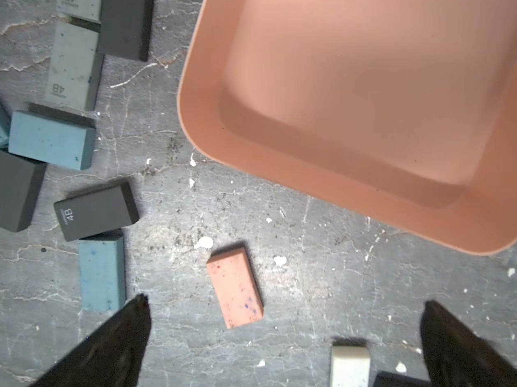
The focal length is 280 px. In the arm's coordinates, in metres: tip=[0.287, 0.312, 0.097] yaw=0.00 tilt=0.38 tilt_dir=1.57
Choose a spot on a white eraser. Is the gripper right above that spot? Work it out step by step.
White eraser: pixel (350, 364)
Where the gripper would land: (290, 226)
Offset right in the image ≈ 0.041 m
Offset up in the image ≈ -0.087 m
Image right, in the arm's axes = (cos(yaw), sin(yaw)) = (cos(0.00), sin(0.00)) = (1.000, 0.000)
Image up, in the arm's axes = (-sin(yaw), cos(yaw)) = (0.000, 1.000)
Move = offset right × image right + offset up × image up = 0.041 × (1.000, 0.000) + (-0.087) × (0.000, 1.000) = (0.041, -0.087) m
New position = tip + move = (0.287, 0.312) + (0.041, -0.087) = (0.328, 0.225) m
Length of the move = √(0.041² + (-0.087)²) = 0.096 m
Lined up (within 0.02 m)? 0.096 ≥ 0.02, so no
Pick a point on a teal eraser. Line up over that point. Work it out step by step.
Teal eraser: pixel (101, 250)
Where the gripper would land: (290, 226)
Offset right in the image ≈ -0.119 m
Offset up in the image ≈ -0.012 m
Image right, in the arm's axes = (cos(yaw), sin(yaw)) = (cos(0.00), sin(0.00)) = (1.000, 0.000)
Image up, in the arm's axes = (-sin(yaw), cos(yaw)) = (0.000, 1.000)
Move = offset right × image right + offset up × image up = -0.119 × (1.000, 0.000) + (-0.012) × (0.000, 1.000) = (-0.119, -0.012) m
New position = tip + move = (0.287, 0.312) + (-0.119, -0.012) = (0.168, 0.300) m
Length of the move = √((-0.119)² + (-0.012)²) = 0.120 m
Lined up before moving (within 0.02 m)? 0.120 ≥ 0.02, so no
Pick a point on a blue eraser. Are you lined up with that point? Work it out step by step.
Blue eraser: pixel (52, 141)
Where the gripper would land: (290, 226)
Offset right in the image ≈ -0.143 m
Offset up in the image ≈ 0.052 m
Image right, in the arm's axes = (cos(yaw), sin(yaw)) = (cos(0.00), sin(0.00)) = (1.000, 0.000)
Image up, in the arm's axes = (-sin(yaw), cos(yaw)) = (0.000, 1.000)
Move = offset right × image right + offset up × image up = -0.143 × (1.000, 0.000) + 0.052 × (0.000, 1.000) = (-0.143, 0.052) m
New position = tip + move = (0.287, 0.312) + (-0.143, 0.052) = (0.144, 0.364) m
Length of the move = √((-0.143)² + 0.052²) = 0.152 m
Lined up (within 0.02 m)? 0.152 ≥ 0.02, so no
